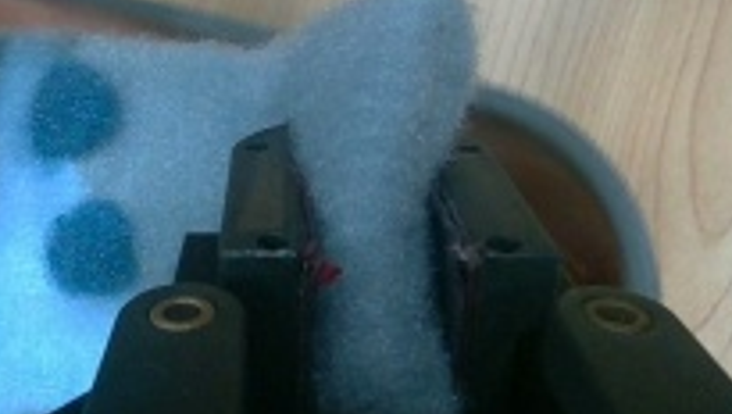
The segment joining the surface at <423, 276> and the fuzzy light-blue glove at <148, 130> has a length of 1.7 in.
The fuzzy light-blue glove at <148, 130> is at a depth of 4.1 in.
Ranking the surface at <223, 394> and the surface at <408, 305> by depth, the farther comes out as the surface at <408, 305>.
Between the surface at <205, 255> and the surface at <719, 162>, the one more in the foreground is the surface at <205, 255>.
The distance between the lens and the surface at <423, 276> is 3.4 in.
